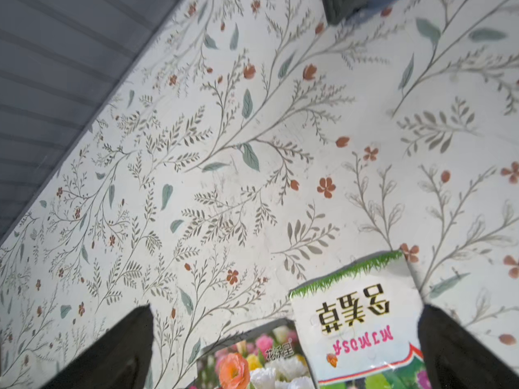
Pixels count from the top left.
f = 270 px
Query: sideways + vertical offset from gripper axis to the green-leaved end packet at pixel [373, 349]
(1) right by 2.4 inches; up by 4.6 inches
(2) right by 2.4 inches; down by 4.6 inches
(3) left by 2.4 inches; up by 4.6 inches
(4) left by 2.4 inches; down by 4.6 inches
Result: (2)
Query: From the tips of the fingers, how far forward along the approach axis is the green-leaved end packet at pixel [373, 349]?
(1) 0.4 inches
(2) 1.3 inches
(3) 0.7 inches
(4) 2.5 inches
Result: (4)
